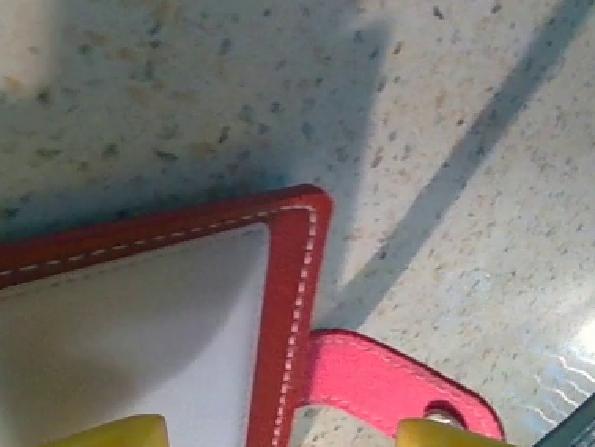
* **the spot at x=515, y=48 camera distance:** 14.5 centimeters.
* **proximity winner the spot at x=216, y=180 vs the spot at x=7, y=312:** The spot at x=7, y=312.
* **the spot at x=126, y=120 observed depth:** 8.2 centimeters.
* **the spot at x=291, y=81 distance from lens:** 10.0 centimeters.
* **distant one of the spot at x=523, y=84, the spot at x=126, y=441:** The spot at x=523, y=84.
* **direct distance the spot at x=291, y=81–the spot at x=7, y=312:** 5.6 centimeters.
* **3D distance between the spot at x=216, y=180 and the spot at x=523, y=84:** 9.4 centimeters.
